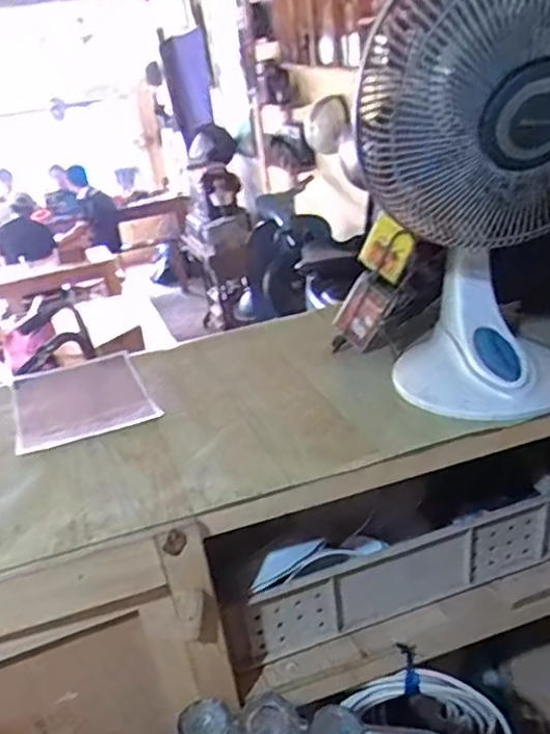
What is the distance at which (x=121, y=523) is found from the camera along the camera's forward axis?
0.75 m

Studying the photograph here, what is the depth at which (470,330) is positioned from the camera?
983mm

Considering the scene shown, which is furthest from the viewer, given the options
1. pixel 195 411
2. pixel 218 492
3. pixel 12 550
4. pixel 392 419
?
pixel 195 411

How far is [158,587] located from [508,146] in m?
0.64

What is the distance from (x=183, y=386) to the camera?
1.10 meters

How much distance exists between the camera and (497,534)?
1.04m

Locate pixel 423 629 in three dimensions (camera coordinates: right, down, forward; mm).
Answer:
(234, 414, 979)

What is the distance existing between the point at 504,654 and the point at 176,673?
35.20 inches

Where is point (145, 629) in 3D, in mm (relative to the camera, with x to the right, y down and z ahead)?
(-172, 348, 816)

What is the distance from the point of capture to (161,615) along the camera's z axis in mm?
789

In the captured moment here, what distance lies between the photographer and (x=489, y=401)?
0.89 meters

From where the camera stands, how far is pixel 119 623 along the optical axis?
80.0 cm

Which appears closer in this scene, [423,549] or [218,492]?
[218,492]

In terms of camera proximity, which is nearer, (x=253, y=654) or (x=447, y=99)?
(x=447, y=99)

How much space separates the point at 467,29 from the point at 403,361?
449 mm

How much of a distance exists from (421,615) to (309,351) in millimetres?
476

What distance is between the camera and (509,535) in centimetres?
105.8

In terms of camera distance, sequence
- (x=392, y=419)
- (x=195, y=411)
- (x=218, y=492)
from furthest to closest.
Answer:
(x=195, y=411), (x=392, y=419), (x=218, y=492)

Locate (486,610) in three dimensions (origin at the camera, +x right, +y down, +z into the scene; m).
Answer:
(0.346, 0.401, 1.025)

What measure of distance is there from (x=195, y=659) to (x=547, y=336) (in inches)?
29.22

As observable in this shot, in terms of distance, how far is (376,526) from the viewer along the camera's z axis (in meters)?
1.10

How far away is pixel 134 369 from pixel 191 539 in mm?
504

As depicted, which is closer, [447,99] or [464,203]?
[447,99]
